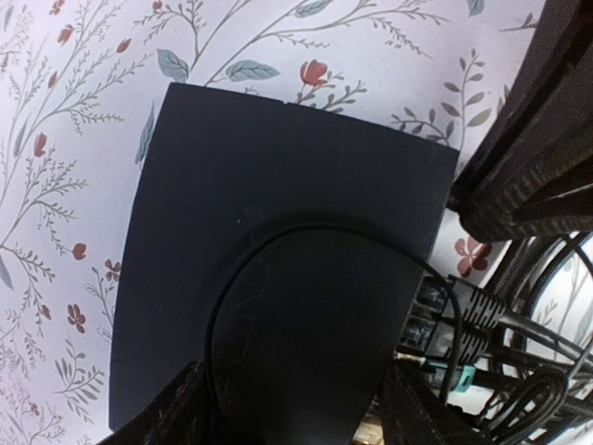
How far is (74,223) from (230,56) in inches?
4.57

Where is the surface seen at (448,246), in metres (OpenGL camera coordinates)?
(0.058, -0.010, -0.109)

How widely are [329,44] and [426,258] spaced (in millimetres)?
90

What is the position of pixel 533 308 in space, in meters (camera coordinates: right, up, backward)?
(0.097, -0.036, -0.099)

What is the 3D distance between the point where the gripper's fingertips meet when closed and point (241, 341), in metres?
0.021

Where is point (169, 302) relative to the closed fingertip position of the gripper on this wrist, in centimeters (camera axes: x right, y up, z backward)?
(-4.3, 2.3, -0.5)

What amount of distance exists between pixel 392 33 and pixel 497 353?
129 mm

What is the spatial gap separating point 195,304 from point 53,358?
0.147 m

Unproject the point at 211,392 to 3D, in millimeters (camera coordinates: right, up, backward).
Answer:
(-28, -58, -93)

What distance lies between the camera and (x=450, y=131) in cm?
10.8

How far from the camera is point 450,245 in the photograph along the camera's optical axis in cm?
10.9

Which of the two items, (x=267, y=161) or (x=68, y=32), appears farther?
(x=68, y=32)

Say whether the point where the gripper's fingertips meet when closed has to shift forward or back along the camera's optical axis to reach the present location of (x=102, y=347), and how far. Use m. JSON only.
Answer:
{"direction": "forward", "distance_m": 0.045}

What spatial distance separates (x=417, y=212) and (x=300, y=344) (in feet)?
0.171

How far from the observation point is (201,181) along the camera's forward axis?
0.318 ft

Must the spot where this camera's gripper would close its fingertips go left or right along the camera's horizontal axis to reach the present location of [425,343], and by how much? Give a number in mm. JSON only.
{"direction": "right", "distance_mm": 42}

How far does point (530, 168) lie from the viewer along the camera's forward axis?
2.44 inches

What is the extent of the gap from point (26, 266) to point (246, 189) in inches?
6.73

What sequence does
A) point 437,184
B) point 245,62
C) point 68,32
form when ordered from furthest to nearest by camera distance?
1. point 68,32
2. point 245,62
3. point 437,184

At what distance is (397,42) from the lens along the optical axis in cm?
11.0

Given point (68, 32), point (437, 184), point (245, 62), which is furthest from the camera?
point (68, 32)

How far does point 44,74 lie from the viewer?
0.146 meters

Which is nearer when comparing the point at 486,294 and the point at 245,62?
the point at 486,294

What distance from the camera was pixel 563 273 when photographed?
0.099m

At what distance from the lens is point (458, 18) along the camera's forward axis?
10.5cm

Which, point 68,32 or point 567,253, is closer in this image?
point 567,253

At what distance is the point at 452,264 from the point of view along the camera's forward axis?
4.28 inches
